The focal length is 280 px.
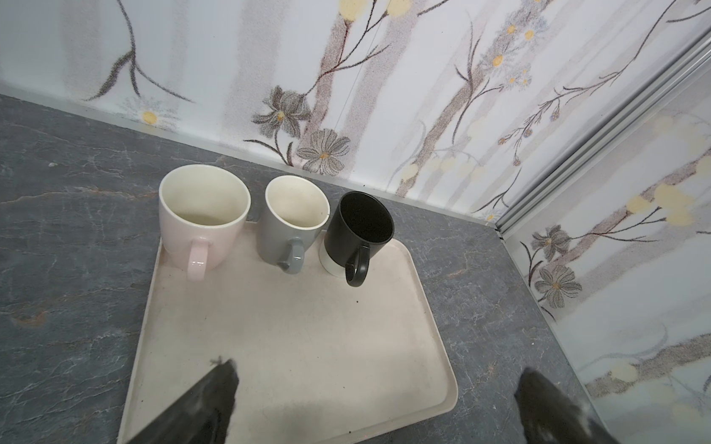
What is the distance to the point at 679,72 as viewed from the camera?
0.528m

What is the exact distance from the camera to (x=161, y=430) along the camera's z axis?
7.1 cm

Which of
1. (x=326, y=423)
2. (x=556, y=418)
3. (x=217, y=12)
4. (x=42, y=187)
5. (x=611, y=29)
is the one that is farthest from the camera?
(x=611, y=29)

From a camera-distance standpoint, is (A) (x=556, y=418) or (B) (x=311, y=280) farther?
(B) (x=311, y=280)

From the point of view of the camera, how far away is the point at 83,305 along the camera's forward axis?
285mm

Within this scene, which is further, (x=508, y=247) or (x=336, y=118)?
(x=508, y=247)

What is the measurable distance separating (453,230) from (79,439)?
24.91 inches

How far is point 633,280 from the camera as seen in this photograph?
556 millimetres

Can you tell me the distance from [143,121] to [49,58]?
0.111 m

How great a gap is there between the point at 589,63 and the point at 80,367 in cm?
85.1

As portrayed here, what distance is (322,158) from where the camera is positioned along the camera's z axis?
57.3 centimetres

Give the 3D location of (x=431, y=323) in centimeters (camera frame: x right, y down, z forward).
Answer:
(12.3, 15.2, 44.8)

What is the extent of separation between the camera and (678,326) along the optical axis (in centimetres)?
49.2

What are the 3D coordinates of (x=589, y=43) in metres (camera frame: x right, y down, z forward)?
(0.438, -0.314, 0.497)

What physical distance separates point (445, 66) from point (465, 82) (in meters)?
0.056

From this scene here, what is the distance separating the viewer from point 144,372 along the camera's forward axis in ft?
0.888

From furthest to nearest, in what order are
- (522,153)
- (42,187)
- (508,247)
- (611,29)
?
(508,247)
(522,153)
(611,29)
(42,187)

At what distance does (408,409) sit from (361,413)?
68 millimetres

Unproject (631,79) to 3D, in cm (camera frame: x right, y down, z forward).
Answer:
(59.3, -28.7, 56.3)

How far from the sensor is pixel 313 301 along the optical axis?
1.270ft

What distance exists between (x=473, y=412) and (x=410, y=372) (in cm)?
11.3

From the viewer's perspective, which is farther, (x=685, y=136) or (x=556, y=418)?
(x=685, y=136)

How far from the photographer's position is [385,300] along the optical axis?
1.452 ft
